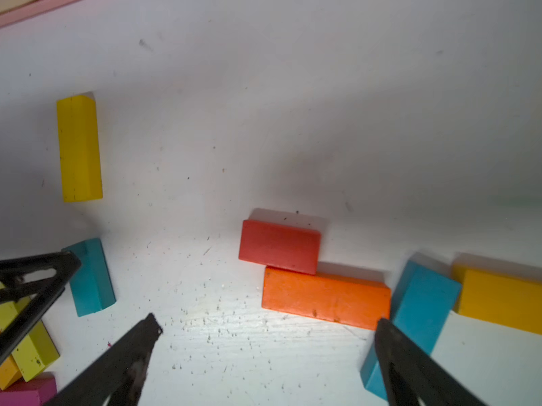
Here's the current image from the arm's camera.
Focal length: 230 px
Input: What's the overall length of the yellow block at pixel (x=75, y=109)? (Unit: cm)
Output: I'd put the yellow block at pixel (x=75, y=109) at 8.9 cm.
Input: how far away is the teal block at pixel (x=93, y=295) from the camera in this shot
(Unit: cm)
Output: 20.1 cm from the camera.
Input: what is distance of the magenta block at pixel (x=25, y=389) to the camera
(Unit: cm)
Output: Roughly 22.0 cm from the viewpoint.
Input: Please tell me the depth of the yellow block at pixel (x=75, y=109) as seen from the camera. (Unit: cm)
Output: Its depth is about 20.6 cm.
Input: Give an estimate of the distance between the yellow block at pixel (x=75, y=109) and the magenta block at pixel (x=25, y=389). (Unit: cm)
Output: About 25.6 cm, straight-line.
